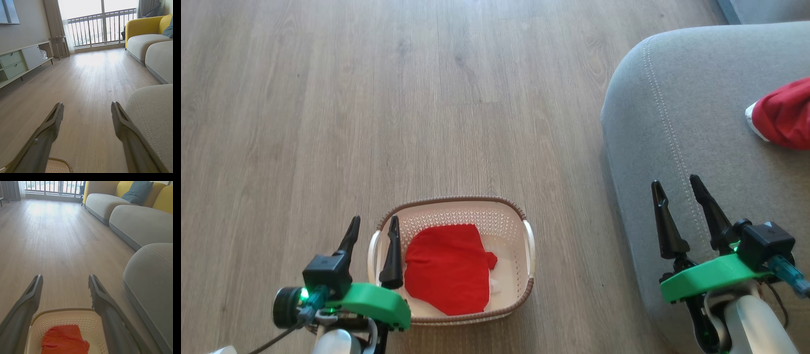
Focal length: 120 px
Who is nearer to the camera, pixel 4,289 or the red garment @ 65,340?
red garment @ 65,340
Please determine how far apart the basket @ 62,311 and pixel 151,240 are. Give it in millimetres.
942
Range to the basket @ 62,311, in millimetres?
441
Now determine: pixel 89,228 or pixel 72,311, which is farther from the camera?
pixel 89,228
Please tell me the depth of pixel 18,277 as seen from the camera. Give it in millimetres.
697
How far off is pixel 151,240 from whoever took this picture, in millimetres?
1037
If I'm looking through this camera, how far away is pixel 134,191, in millimetres?
1750
Can you tell how far pixel 105,237 is from the camera, in millimetres?
1453
